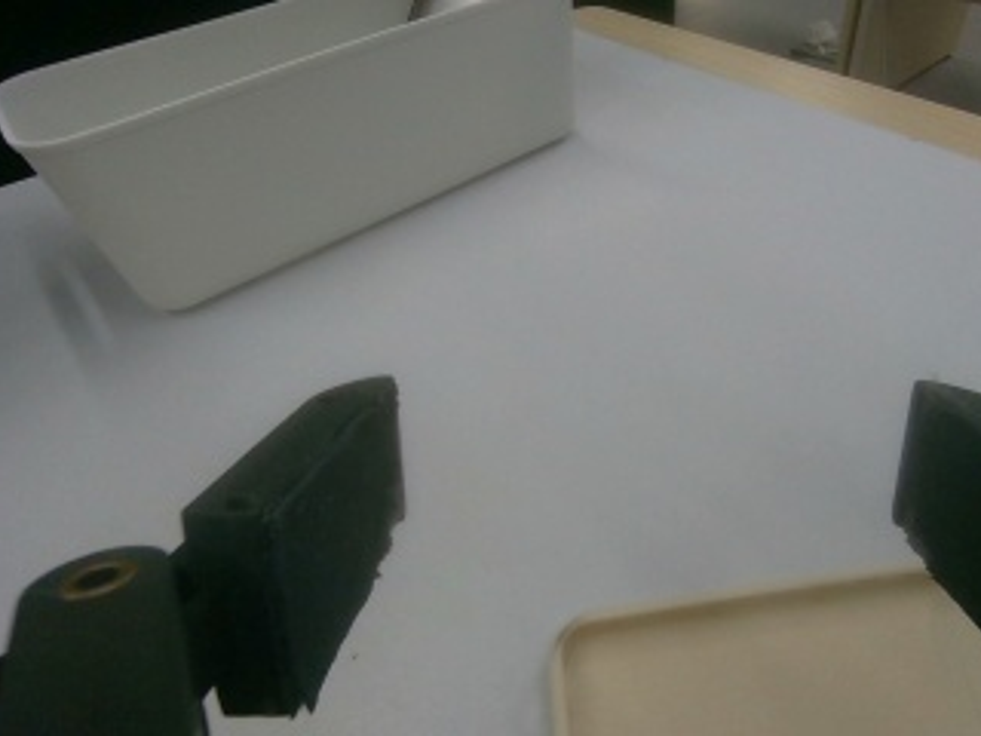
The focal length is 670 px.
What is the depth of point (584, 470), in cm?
24.7
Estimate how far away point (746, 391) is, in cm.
26.7
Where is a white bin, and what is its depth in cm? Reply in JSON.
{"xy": [237, 136], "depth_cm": 29.5}
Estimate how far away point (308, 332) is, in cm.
31.2
